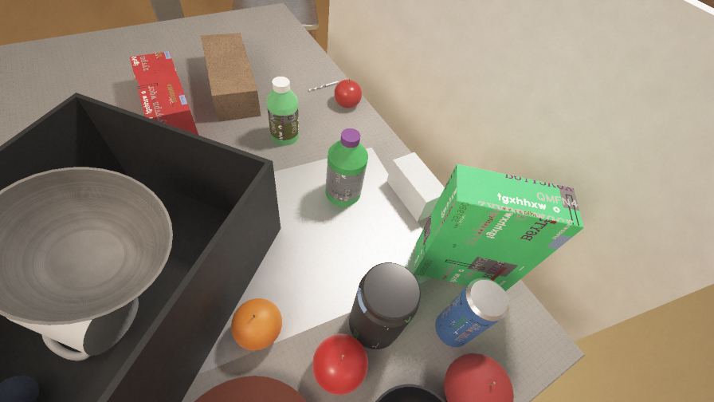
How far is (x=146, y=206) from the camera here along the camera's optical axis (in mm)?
436

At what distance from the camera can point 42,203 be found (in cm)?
39.6

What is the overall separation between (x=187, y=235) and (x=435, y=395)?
1.422 ft

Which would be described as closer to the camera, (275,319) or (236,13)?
(275,319)

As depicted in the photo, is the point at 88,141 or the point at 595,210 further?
the point at 595,210

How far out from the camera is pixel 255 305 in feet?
1.484

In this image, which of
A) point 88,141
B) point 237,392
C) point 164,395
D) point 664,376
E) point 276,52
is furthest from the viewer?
point 664,376

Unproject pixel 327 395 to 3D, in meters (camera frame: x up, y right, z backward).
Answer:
(-0.253, -0.038, -0.454)

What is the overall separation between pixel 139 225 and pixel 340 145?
0.968 feet

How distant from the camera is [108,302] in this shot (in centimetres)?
38.8

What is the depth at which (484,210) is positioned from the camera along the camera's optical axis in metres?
0.408

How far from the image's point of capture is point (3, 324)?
1.497ft

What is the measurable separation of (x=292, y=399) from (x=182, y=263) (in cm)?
26.0

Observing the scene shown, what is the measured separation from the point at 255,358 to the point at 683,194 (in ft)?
2.068

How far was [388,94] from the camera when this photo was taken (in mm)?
1019

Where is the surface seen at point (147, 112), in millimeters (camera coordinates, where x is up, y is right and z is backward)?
(156, -372, -618)

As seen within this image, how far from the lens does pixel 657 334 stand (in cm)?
151.3
